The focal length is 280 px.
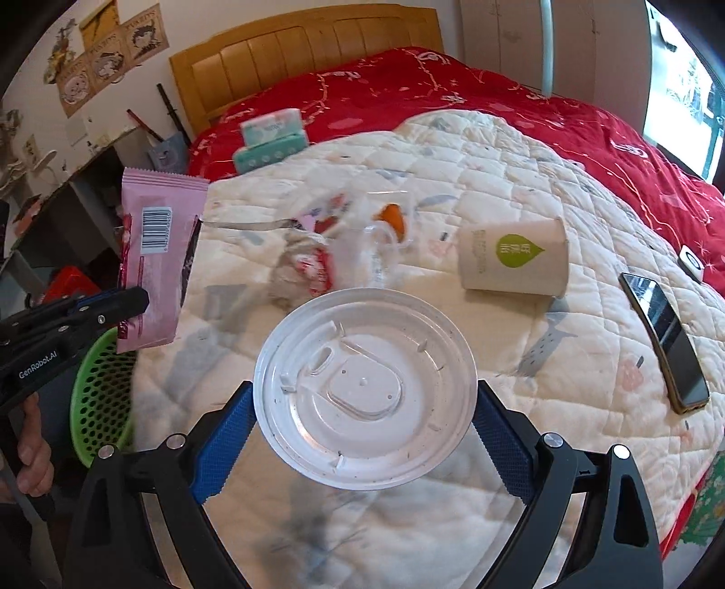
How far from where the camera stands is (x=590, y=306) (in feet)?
0.58

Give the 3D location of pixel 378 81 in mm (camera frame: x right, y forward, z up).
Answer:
(84, 1052, 1132)

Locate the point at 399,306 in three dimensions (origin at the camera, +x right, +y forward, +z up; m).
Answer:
(0.019, 0.135, 0.001)

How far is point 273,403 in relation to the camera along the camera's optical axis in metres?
0.11

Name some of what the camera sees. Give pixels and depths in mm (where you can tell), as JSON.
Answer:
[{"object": "clear round plastic lid", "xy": [364, 388]}, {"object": "whole phone", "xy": [664, 343]}, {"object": "paper cup", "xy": [514, 257], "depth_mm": 173}]

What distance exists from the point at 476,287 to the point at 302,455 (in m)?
0.17

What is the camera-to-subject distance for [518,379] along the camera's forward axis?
0.16 m

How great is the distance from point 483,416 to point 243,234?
0.31m

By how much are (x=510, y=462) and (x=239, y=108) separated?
1.64 m

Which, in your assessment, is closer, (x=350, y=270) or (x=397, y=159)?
(x=350, y=270)

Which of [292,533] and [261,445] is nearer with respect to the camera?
[292,533]

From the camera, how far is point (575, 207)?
0.28 meters

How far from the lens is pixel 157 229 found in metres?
0.14

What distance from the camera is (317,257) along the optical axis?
0.690 ft

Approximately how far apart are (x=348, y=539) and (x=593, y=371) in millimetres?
187

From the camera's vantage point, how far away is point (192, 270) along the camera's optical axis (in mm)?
267

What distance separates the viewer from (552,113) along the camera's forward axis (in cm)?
68.4

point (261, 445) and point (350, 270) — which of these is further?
point (350, 270)
